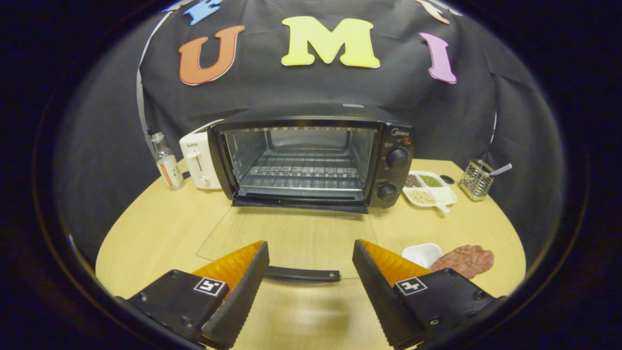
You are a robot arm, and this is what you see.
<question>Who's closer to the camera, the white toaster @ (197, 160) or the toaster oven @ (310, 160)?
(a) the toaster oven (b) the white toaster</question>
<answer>(b)</answer>
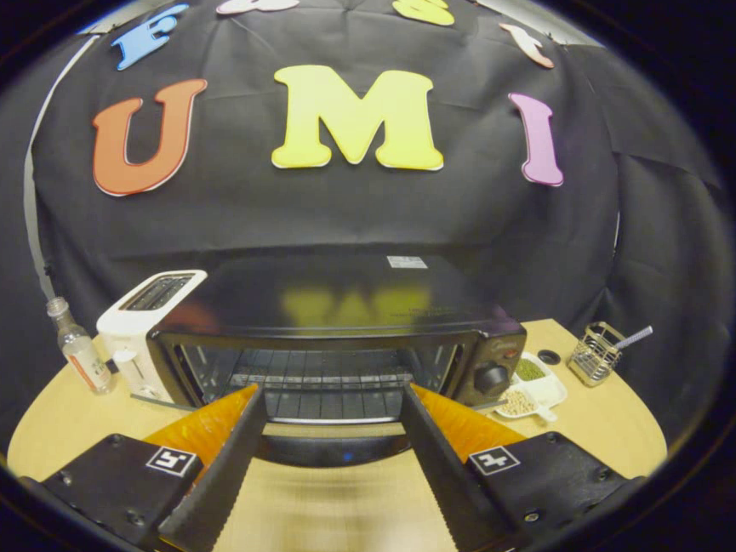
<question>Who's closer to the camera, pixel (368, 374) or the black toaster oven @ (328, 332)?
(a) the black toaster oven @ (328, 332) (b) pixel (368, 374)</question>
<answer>(a)</answer>
